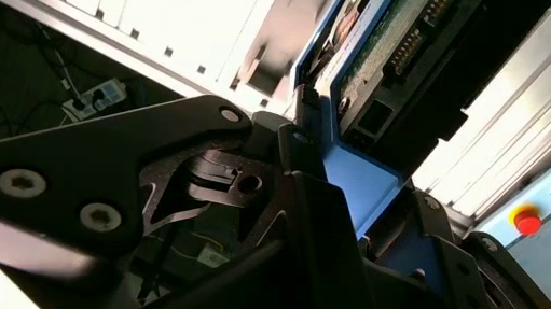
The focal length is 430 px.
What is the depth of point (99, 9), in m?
0.45
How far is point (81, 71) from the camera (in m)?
1.38
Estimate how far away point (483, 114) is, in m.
0.50
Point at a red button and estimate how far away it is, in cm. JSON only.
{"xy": [527, 223], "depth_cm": 50.9}
